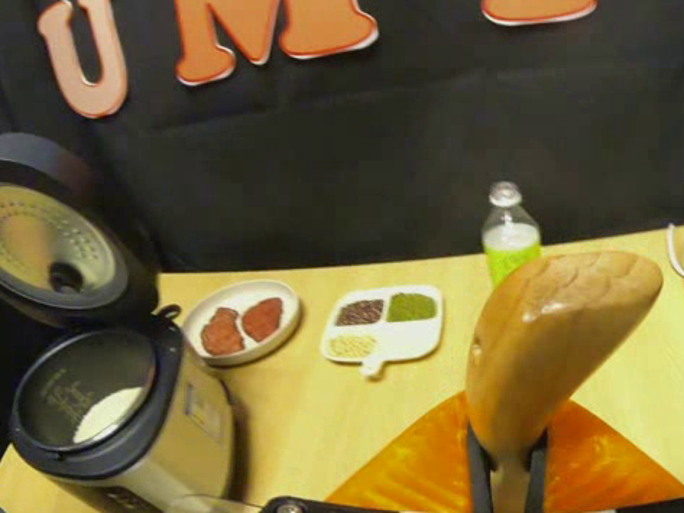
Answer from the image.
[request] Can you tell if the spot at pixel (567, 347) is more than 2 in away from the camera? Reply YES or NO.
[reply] YES
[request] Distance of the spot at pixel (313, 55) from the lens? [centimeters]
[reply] ~61.5 cm
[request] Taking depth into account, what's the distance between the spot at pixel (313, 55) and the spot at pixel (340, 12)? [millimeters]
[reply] ~83 mm
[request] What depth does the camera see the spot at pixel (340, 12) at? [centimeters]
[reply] ~56.3 cm
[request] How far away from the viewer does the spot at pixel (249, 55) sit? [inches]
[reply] ~25.3 in
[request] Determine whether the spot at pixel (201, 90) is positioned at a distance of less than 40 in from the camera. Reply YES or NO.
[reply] YES
